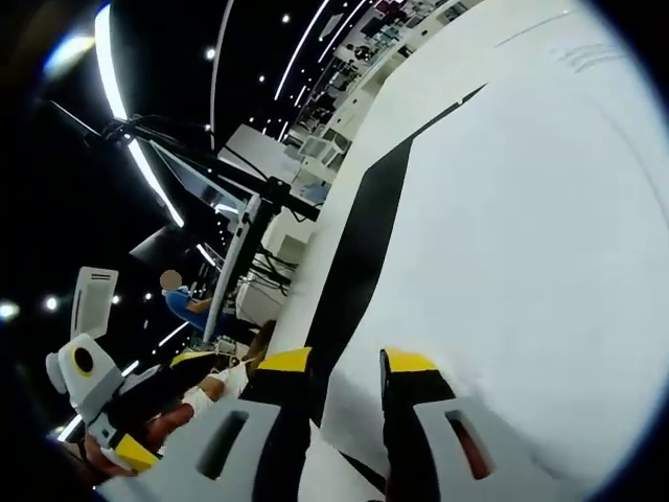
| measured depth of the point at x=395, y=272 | 15.2 cm |
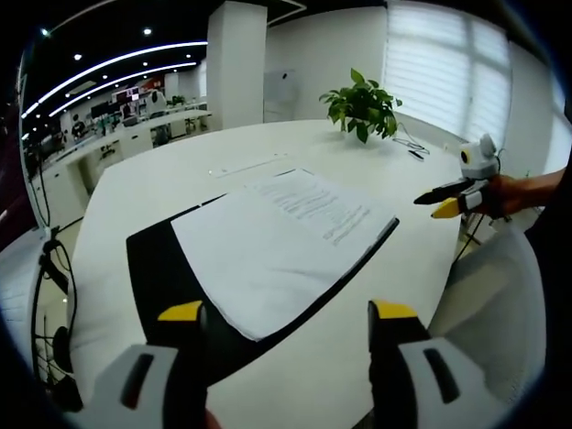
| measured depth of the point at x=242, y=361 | 16.4 cm |
